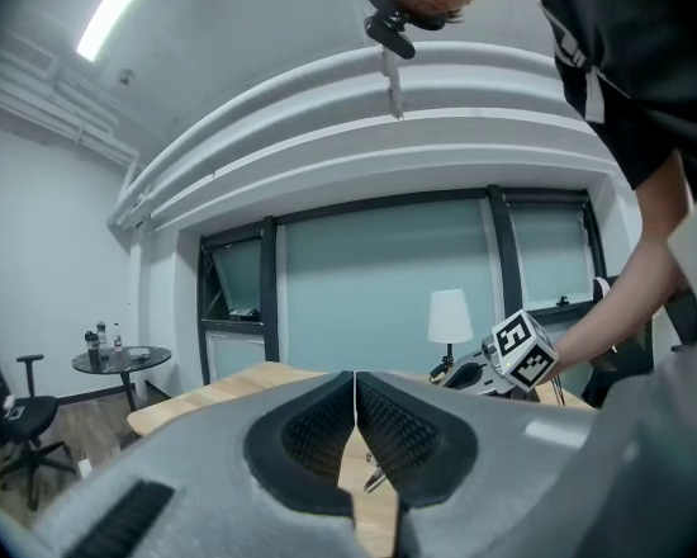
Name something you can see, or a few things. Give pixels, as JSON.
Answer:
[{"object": "small round black table", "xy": [122, 359]}]

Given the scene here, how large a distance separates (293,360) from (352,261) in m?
0.891

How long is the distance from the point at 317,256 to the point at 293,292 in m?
0.331

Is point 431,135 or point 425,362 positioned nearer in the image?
point 431,135

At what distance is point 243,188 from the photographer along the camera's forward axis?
1.277 metres

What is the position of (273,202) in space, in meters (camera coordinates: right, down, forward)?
(-0.528, -0.535, 1.240)

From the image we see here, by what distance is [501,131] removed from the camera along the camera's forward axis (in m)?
0.745

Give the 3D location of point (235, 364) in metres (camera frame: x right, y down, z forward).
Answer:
(-1.067, 0.803, 1.569)

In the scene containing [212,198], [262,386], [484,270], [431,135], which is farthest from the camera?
[212,198]

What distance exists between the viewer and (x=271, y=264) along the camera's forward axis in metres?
1.438

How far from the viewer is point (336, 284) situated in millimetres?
1349

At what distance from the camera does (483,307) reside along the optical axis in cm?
106.9

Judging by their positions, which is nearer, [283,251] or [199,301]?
[283,251]

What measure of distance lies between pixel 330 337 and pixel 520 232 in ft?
5.013

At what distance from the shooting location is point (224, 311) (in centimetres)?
189.8

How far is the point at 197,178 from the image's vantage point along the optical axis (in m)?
1.073

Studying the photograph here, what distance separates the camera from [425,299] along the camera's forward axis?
3.864 ft

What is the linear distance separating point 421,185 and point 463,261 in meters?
0.562
